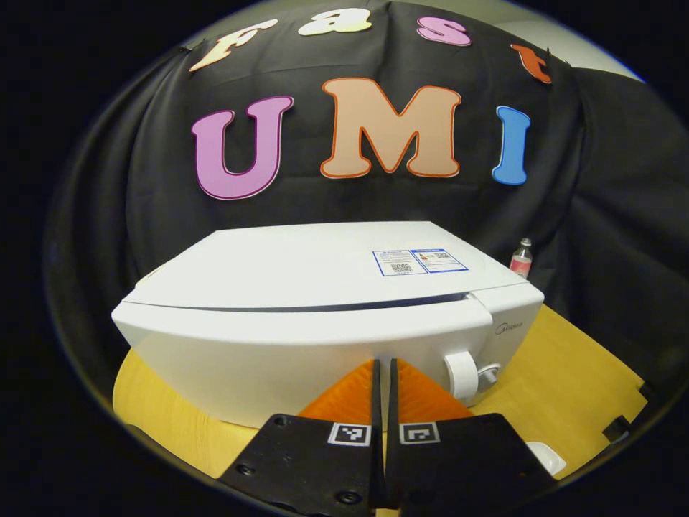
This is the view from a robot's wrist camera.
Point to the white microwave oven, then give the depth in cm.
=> (313,266), 20.8 cm
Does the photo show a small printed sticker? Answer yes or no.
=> Yes.
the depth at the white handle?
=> 12.8 cm.
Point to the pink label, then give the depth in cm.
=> (520,258), 45.0 cm
